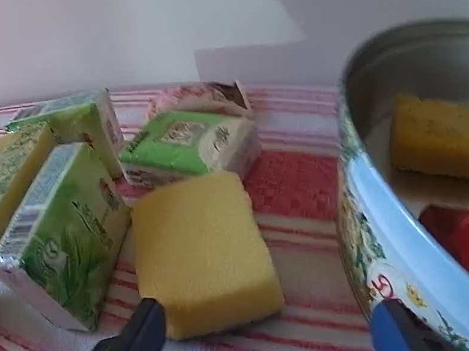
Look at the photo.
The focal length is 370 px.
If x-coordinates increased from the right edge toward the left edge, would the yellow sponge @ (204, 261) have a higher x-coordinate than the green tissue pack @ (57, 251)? no
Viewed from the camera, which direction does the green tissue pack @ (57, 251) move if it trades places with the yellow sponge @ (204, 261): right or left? right
